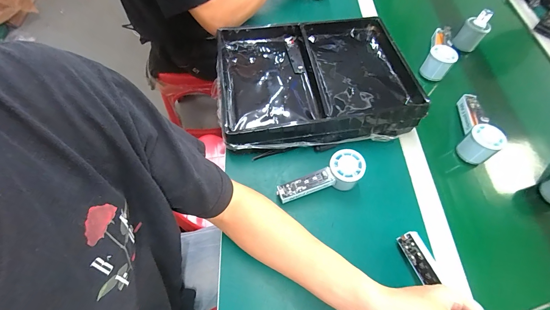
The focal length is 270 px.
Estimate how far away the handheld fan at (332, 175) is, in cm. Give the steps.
Edge pixels: (282, 203), (362, 156)
Actual size ≈ 16.1 cm
Size in the image = sqrt((362 - 282)^2 + (203 - 156)^2) = 93 px
Distance = focal length * actual size / size in the image = 270 * 16.1 / 93 = 46.7 cm
